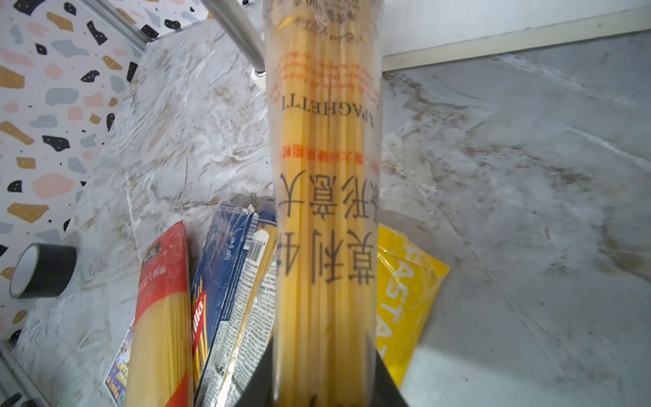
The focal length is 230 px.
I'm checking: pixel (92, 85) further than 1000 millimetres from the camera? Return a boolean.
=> false
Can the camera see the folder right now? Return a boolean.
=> false
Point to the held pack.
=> (324, 176)
